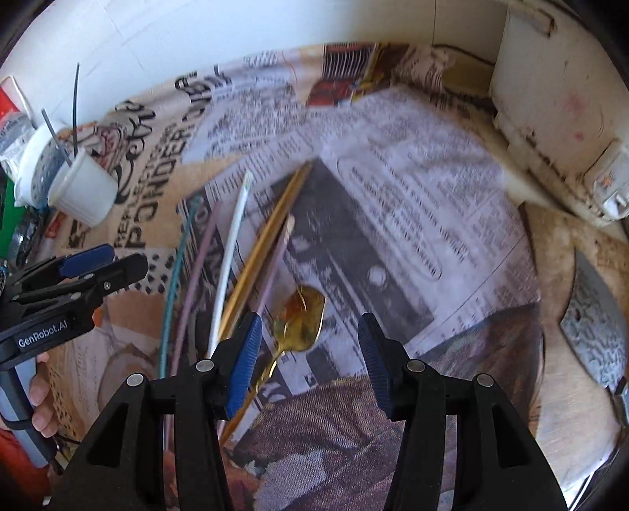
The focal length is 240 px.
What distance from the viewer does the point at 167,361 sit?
16.9cm

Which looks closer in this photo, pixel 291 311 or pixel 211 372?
pixel 211 372

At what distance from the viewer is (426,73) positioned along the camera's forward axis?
0.20 m

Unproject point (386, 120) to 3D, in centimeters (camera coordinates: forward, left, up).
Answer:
(22.0, -8.4, 15.0)

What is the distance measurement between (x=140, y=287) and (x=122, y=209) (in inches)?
5.16

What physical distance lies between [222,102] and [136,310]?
11.89 inches

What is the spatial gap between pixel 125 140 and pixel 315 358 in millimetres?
488

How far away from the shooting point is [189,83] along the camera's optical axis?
0.834 feet

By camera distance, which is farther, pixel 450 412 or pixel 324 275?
pixel 324 275

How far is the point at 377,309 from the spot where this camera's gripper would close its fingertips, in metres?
0.06

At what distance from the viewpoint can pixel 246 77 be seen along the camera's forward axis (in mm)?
275

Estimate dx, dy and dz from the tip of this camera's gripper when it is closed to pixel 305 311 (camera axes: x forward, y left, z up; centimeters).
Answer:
(3.6, 0.3, 0.1)

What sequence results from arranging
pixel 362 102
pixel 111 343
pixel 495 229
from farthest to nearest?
1. pixel 362 102
2. pixel 111 343
3. pixel 495 229

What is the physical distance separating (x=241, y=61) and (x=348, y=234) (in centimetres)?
28.0

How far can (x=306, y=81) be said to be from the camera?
270mm

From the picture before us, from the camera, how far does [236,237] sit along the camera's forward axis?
197 millimetres

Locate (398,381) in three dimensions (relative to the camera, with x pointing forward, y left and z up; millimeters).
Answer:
(70, -30, -41)

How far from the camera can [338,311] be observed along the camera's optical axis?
16.4 cm

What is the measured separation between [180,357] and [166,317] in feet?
0.12

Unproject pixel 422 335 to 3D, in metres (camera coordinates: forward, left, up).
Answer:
(0.147, -0.078, -0.052)

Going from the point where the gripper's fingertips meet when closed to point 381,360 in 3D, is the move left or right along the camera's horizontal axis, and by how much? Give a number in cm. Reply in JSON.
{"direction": "right", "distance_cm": 2.6}

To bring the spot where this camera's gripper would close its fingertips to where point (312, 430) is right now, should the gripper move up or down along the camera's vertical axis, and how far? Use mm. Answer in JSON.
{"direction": "down", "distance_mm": 81}

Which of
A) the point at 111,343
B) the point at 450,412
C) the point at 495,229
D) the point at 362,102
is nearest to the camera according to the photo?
the point at 450,412

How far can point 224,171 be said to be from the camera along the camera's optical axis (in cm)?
22.9

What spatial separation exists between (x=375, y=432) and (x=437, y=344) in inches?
2.94

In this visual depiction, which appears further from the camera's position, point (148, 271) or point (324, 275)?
point (148, 271)

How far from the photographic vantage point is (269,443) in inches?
5.39
